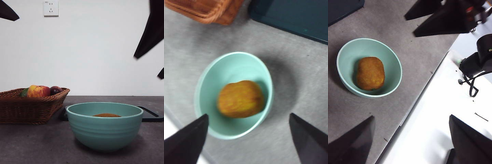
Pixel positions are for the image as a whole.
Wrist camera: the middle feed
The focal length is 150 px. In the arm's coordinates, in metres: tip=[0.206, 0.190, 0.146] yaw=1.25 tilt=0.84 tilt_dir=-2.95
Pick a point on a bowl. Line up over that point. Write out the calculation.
Bowl: pixel (232, 68)
Where the gripper would land: (287, 126)
Offset right in the picture: about -0.080 m
Offset up in the picture: about 0.094 m
Picture right, in the arm's axes = (cos(yaw), sin(yaw)) = (cos(1.25), sin(1.25)) = (0.315, 0.949)
Picture up, in the arm's axes = (-sin(yaw), cos(yaw)) = (-0.949, 0.315)
Move = offset right * picture right + offset up * picture up = -0.080 * (0.315, 0.949) + 0.094 * (-0.949, 0.315) = (-0.114, -0.046) m
New position = tip + move = (0.206, 0.190) + (-0.114, -0.046) = (0.092, 0.144) m
Length of the move = sqrt((-0.114)^2 + (-0.046)^2) = 0.123 m
Lined up before the move (within 0.02 m)? 0.123 >= 0.02, so no
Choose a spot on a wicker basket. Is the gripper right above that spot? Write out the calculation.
Wicker basket: pixel (204, 10)
Where the gripper would land: (287, 126)
Offset right in the picture: about -0.164 m
Offset up in the picture: about 0.254 m
Picture right, in the arm's axes = (cos(yaw), sin(yaw)) = (cos(1.25), sin(1.25)) = (0.315, 0.949)
Picture up, in the arm's axes = (-sin(yaw), cos(yaw)) = (-0.949, 0.315)
Move = offset right * picture right + offset up * picture up = -0.164 * (0.315, 0.949) + 0.254 * (-0.949, 0.315) = (-0.293, -0.076) m
New position = tip + move = (0.206, 0.190) + (-0.293, -0.076) = (-0.087, 0.114) m
Length of the move = sqrt((-0.293)^2 + (-0.076)^2) = 0.303 m
Lined up (within 0.02 m)? 0.303 >= 0.02, so no
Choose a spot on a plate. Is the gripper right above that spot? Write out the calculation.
Plate: pixel (307, 17)
Where the gripper would land: (287, 126)
Offset right in the picture: about 0.046 m
Offset up in the picture: about 0.167 m
Picture right, in the arm's axes = (cos(yaw), sin(yaw)) = (cos(1.25), sin(1.25)) = (0.315, 0.949)
Picture up, in the arm's axes = (-sin(yaw), cos(yaw)) = (-0.949, 0.315)
Move = offset right * picture right + offset up * picture up = 0.046 * (0.315, 0.949) + 0.167 * (-0.949, 0.315) = (-0.144, 0.096) m
New position = tip + move = (0.206, 0.190) + (-0.144, 0.096) = (0.062, 0.286) m
Length of the move = sqrt((-0.144)^2 + 0.096^2) = 0.173 m
Lined up (within 0.02 m)? 0.173 >= 0.02, so no
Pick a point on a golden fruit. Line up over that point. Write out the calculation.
Golden fruit: pixel (240, 99)
Where the gripper would land: (287, 126)
Offset right in the picture: about -0.052 m
Offset up in the picture: about 0.035 m
Picture right, in the arm's axes = (cos(yaw), sin(yaw)) = (cos(1.25), sin(1.25)) = (0.315, 0.949)
Picture up, in the arm's axes = (-sin(yaw), cos(yaw)) = (-0.949, 0.315)
Move = offset right * picture right + offset up * picture up = -0.052 * (0.315, 0.949) + 0.035 * (-0.949, 0.315) = (-0.050, -0.038) m
New position = tip + move = (0.206, 0.190) + (-0.050, -0.038) = (0.156, 0.152) m
Length of the move = sqrt((-0.050)^2 + (-0.038)^2) = 0.063 m
Lined up before the move (within 0.02 m)? 0.063 >= 0.02, so no
